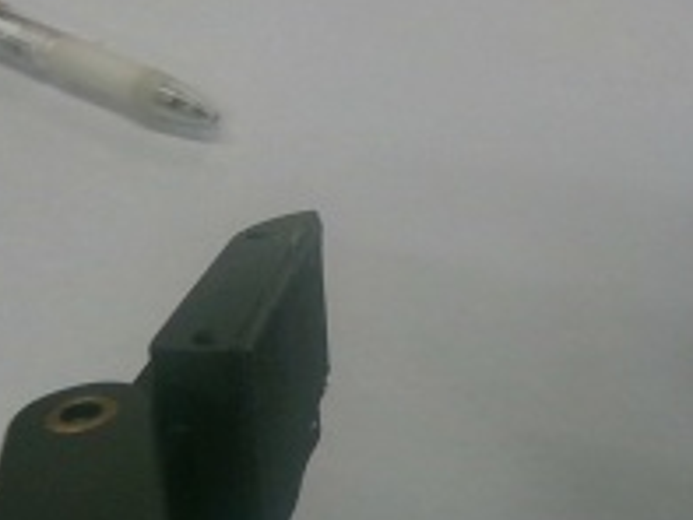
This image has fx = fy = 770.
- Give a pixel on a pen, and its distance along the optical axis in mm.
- x=36, y=47, 224 mm
